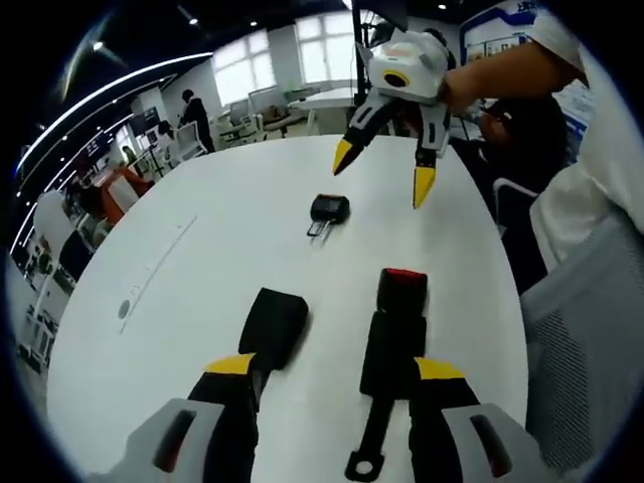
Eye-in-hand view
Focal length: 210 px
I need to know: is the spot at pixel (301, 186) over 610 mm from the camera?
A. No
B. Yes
A.
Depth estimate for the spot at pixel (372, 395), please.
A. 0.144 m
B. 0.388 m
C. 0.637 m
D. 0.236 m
A.
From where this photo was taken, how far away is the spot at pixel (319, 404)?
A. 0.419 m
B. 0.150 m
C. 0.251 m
B.
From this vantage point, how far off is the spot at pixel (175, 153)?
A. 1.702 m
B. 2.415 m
A.
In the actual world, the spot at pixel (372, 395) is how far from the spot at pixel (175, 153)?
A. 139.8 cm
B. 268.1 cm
B.
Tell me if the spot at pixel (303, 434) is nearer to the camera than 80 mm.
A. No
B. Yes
A.
